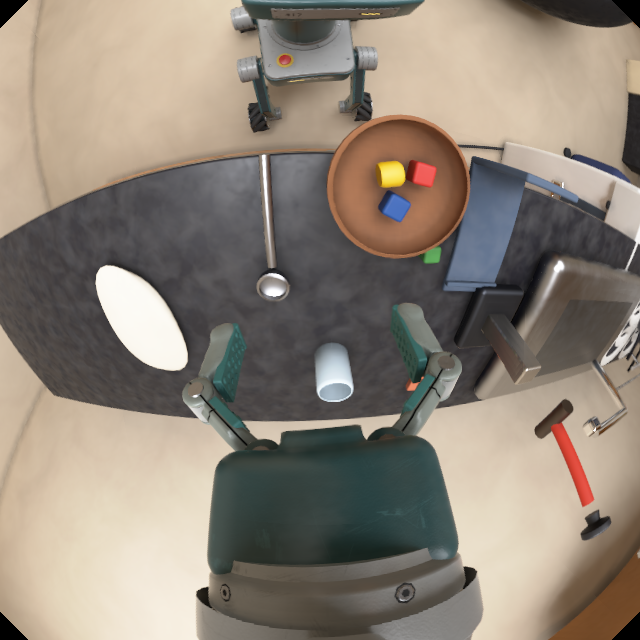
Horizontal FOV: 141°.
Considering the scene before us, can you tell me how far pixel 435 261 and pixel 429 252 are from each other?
0.021m

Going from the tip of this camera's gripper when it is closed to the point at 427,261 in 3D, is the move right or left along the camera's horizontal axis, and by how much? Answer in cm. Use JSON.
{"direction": "right", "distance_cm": 16.7}

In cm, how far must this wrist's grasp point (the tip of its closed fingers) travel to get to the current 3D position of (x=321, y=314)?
35.5

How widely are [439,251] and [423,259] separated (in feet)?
0.094

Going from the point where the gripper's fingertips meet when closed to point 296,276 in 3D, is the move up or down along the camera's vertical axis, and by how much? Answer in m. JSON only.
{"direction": "up", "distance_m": 0.073}

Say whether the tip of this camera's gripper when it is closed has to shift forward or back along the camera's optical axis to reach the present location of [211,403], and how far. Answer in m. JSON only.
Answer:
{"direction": "back", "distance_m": 0.037}

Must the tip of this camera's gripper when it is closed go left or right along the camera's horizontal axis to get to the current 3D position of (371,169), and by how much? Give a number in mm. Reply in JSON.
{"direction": "right", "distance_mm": 72}

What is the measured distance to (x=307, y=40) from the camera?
39.5 cm

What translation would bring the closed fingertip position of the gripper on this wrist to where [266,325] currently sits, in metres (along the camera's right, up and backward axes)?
(-0.099, -0.008, -0.364)

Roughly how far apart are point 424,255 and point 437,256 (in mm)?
22

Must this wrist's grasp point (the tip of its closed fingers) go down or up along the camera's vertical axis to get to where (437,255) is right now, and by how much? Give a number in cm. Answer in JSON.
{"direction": "up", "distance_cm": 10.2}

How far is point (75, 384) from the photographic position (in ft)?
2.003

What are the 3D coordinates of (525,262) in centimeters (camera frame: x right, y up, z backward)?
(42.5, 11.9, -41.4)

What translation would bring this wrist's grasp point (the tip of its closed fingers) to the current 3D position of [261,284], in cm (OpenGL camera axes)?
(-9.3, 6.0, -29.4)

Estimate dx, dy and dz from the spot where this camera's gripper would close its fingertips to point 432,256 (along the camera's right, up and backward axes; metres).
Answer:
(0.174, 0.100, -0.247)

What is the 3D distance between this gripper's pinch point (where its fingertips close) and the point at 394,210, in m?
0.271

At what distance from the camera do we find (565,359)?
55.9cm

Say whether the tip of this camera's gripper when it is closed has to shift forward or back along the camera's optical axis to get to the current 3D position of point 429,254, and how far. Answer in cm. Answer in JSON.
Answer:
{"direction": "forward", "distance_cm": 24.4}

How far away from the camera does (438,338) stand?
0.536 meters

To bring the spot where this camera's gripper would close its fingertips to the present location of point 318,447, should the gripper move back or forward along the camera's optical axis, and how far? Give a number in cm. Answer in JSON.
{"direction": "back", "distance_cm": 6.1}
